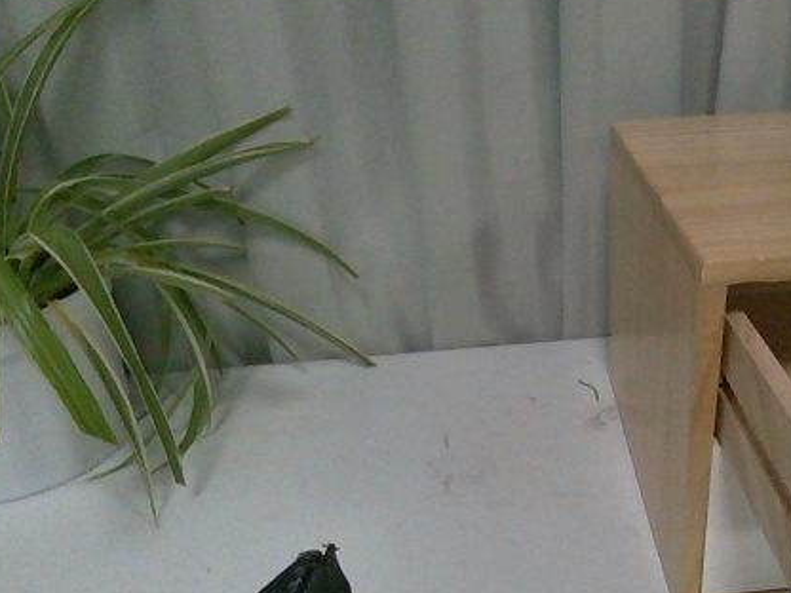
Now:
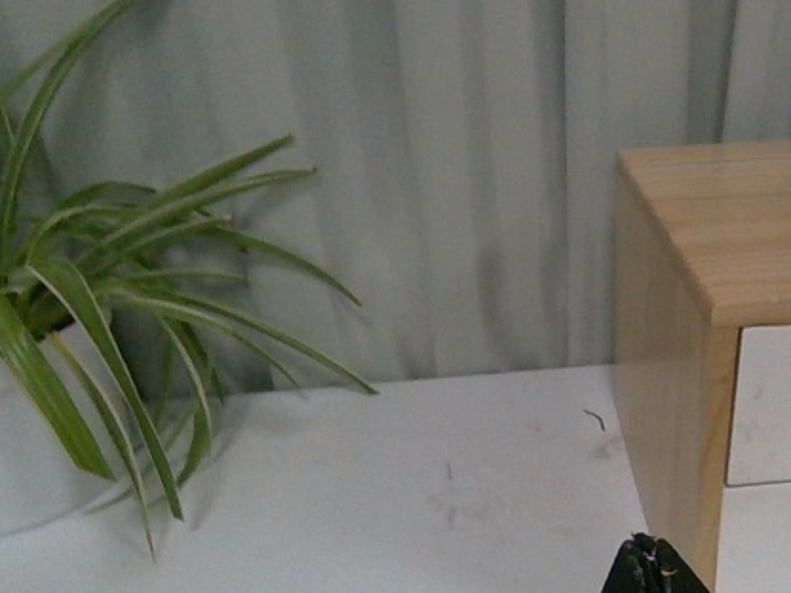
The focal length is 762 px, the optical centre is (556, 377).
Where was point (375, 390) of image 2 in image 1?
[373, 362]
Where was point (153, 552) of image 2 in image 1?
[155, 516]
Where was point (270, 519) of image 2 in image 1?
[271, 486]
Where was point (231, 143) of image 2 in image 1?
[228, 115]
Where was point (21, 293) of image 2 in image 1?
[24, 260]
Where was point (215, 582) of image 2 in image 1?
[217, 545]
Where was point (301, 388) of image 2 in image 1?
[300, 360]
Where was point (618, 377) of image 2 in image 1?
[613, 349]
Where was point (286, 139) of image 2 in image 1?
[283, 112]
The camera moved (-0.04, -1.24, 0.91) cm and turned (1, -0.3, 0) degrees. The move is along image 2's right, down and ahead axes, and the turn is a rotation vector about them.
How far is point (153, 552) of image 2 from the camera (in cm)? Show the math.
In image 1: (155, 516)
Lens distortion: small
Without the rotation = (155, 516) rotated by (-1, 0.3, 0) degrees = (159, 529)
Shift in y = 529 - 552 = -23 px
Pixels from centre = 529 - 377 = 152 px
Depth = (focal length * move down - pixels from centre * move ahead) / shift = (762 * (-1.24) - 152 * 0.91) / (-23) = (-944.88 - 138.32) / (-23) = -1083.2 / (-23) = 47.1 cm
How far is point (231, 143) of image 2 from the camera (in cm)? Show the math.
In image 1: (228, 115)
Lens distortion: small
Without the rotation = (228, 115) rotated by (-1, 0.3, 0) degrees = (235, 130)
Shift in y = 130 - 143 = -13 px
Pixels from centre = 130 - 377 = -247 px
Depth = (focal length * move down - pixels from centre * move ahead) / shift = (762 * (-1.24) - (-247) * 0.91) / (-13) = (-944.88 - (-224.77)) / (-13) = -720.11 / (-13) = 55.4 cm
